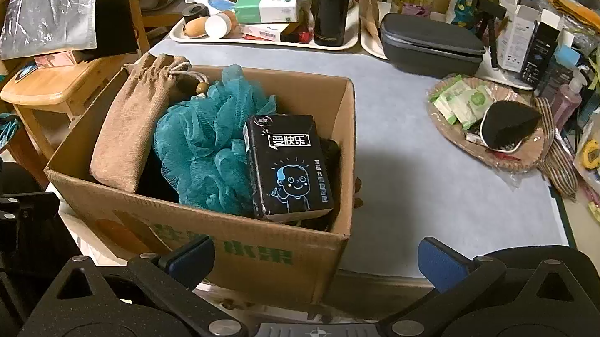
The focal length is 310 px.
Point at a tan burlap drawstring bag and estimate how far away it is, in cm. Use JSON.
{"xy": [130, 121], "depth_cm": 24.5}
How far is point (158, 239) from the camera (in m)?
0.235
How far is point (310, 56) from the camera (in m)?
0.597
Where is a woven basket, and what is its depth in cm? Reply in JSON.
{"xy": [451, 133], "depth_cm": 47.5}
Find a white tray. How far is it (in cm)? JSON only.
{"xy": [189, 38], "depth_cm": 61.5}
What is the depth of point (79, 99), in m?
0.613
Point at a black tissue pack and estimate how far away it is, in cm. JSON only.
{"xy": [287, 166], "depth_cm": 20.7}
